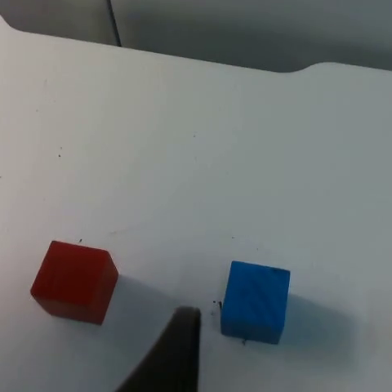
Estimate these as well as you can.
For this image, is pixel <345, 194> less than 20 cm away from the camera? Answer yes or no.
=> No.
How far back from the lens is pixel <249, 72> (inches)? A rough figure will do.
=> 23 in.
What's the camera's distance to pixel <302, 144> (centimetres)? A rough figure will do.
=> 53 cm.
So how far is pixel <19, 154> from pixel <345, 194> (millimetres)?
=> 341 mm.
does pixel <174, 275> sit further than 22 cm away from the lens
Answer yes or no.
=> Yes.
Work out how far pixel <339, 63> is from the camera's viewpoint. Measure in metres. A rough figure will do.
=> 0.59 m.
